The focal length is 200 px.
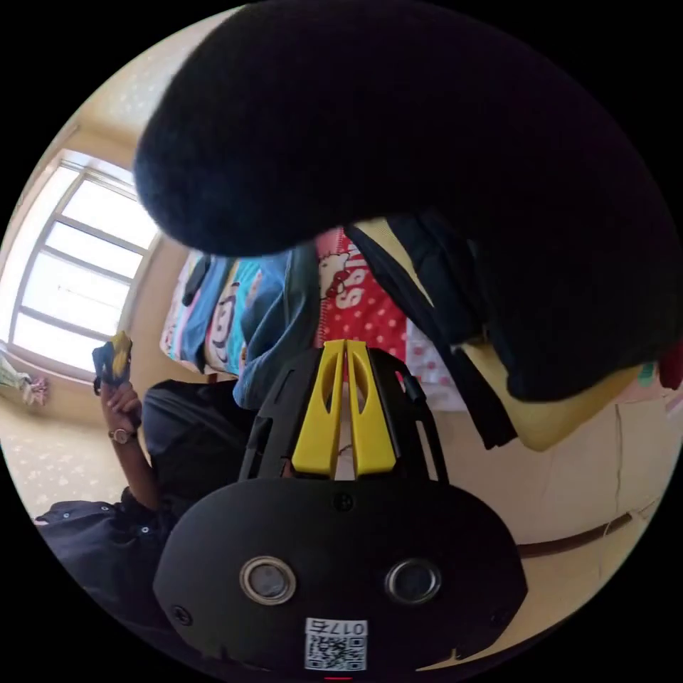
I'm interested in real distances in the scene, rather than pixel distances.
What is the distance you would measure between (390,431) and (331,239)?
0.980ft

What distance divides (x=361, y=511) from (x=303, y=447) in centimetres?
3.0

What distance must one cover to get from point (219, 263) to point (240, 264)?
0.611ft

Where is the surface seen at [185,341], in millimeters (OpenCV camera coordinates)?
(-509, -27, 529)

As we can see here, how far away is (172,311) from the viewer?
0.914 meters

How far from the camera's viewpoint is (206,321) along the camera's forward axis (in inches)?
18.59

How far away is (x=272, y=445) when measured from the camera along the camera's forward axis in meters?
0.063

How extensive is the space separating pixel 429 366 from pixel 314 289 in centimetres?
17.6

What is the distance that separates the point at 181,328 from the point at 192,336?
30.9 cm

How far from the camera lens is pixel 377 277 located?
23.0 cm

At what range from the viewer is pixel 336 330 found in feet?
0.795

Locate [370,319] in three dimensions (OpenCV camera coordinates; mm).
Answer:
(32, -35, 225)

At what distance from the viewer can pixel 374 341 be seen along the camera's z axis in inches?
8.58

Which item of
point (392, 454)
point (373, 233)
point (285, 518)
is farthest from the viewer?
point (373, 233)

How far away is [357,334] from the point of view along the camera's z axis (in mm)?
228

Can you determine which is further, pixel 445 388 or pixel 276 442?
pixel 445 388

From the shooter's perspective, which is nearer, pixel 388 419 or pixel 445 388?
pixel 388 419

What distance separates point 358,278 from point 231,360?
1.020 feet

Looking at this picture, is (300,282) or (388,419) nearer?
(388,419)

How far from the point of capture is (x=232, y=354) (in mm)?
376

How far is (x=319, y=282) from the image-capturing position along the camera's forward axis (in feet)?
0.884

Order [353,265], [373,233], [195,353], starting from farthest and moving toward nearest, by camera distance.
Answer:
[195,353] > [353,265] > [373,233]

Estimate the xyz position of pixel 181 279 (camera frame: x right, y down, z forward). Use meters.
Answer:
(-0.995, -0.436, 0.955)
